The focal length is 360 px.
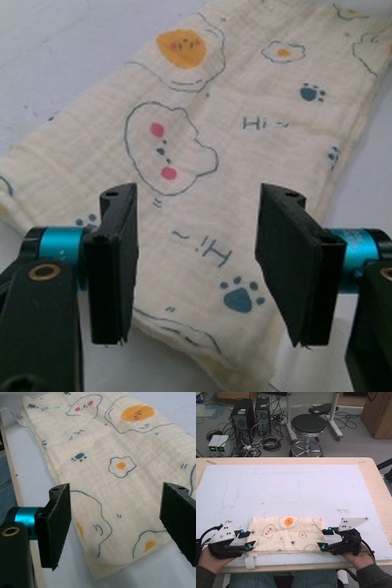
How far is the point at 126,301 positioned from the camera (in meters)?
0.079

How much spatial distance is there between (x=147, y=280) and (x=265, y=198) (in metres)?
0.066

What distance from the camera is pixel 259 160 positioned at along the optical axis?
0.193 m

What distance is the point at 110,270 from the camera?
0.073m

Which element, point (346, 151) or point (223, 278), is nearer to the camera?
point (223, 278)

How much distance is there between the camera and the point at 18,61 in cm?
23.9

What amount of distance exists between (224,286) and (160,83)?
12.4cm

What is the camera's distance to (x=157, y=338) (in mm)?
134

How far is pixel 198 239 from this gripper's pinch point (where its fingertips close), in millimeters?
49

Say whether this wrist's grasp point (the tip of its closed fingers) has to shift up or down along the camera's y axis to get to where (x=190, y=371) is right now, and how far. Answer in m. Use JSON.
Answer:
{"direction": "down", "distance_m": 0.057}

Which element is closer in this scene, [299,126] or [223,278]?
[223,278]

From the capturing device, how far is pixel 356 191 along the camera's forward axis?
189 millimetres

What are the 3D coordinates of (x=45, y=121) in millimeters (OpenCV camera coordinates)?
(-90, -44, 203)

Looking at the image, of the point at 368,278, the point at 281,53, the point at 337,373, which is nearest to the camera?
the point at 368,278

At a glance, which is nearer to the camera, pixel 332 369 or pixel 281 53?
pixel 332 369

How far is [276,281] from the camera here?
0.309 feet

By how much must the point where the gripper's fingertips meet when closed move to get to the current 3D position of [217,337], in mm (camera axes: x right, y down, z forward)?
(8, 44, 17)

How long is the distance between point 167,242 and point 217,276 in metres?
0.027

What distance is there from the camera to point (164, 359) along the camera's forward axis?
5.14 inches

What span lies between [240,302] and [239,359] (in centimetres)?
2.1

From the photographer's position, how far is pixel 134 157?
0.180m

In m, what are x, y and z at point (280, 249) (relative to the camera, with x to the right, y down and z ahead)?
(0.021, 0.014, 0.093)

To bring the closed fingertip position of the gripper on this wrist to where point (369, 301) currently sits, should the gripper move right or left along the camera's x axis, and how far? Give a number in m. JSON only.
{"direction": "right", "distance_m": 0.033}

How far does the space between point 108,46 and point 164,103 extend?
0.301 feet

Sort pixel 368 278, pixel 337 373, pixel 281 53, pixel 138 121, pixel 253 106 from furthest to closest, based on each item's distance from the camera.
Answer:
pixel 281 53 > pixel 253 106 > pixel 138 121 > pixel 337 373 > pixel 368 278

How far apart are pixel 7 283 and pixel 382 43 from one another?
0.291 meters

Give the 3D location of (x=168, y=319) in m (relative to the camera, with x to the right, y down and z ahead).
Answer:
(-0.010, 0.047, 0.134)
